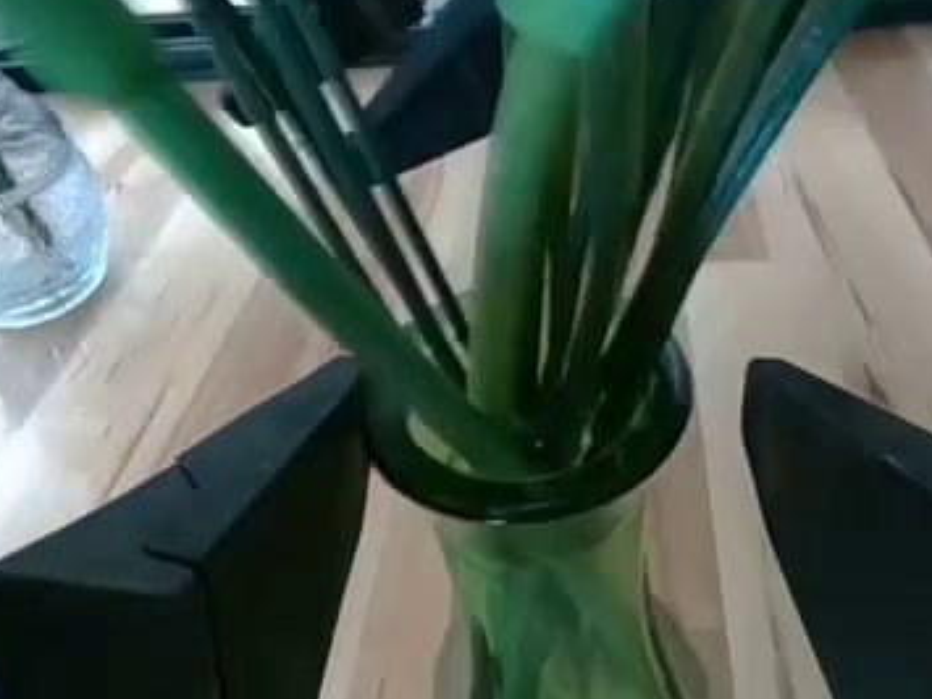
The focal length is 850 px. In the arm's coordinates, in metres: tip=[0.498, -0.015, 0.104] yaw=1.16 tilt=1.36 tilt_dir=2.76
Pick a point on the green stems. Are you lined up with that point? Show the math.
Green stems: at (552, 222)
Spot straight below the gripper: below the image
Offset right in the image ~ 0.000 m
Offset up in the image ~ -0.013 m (as if seen from straight overhead; perspective puts the point's pixel above the landing spot)
Image right, in the arm's axes = (cos(yaw), sin(yaw)) = (cos(1.16), sin(1.16)) = (0.399, 0.917)
Image up, in the arm's axes = (-sin(yaw), cos(yaw)) = (-0.917, 0.399)
Move = offset right * image right + offset up * image up = 0.000 * (0.399, 0.917) + (-0.013) * (-0.917, 0.399) = (0.012, -0.005) m
Goal = tip + move = (0.498, -0.015) + (0.012, -0.005) = (0.510, -0.020) m
Length of the move = sqrt(0.012**2 + (-0.005)**2) = 0.013 m
Lined up (within 0.02 m)? 0.013 < 0.02, so yes
